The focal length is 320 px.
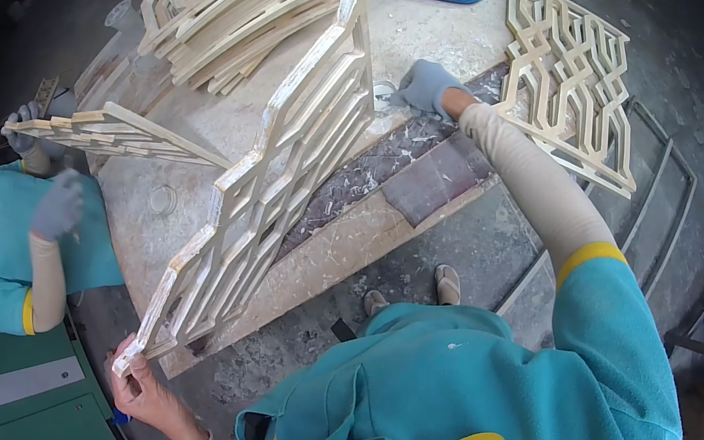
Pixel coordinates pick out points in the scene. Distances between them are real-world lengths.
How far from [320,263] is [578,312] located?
0.416 m

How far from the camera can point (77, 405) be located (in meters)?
1.107

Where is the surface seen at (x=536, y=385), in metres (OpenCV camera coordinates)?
(0.120, 0.102, 0.161)

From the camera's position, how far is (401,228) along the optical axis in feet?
1.722

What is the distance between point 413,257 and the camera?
135.6 cm

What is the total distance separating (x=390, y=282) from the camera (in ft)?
4.453

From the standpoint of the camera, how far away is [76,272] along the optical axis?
0.550 m

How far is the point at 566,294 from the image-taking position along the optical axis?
0.758ft

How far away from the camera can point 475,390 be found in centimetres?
18.6

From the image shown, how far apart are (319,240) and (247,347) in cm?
115.1

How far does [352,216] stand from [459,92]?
276mm

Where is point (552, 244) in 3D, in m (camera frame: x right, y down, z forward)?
(0.221, 0.021, 0.304)

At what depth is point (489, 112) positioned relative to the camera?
1.135ft

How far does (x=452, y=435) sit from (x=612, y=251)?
0.720 ft

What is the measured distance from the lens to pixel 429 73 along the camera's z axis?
39.7 cm

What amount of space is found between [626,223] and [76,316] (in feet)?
11.798

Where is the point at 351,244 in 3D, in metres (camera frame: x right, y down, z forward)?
(-0.001, 0.042, 0.538)
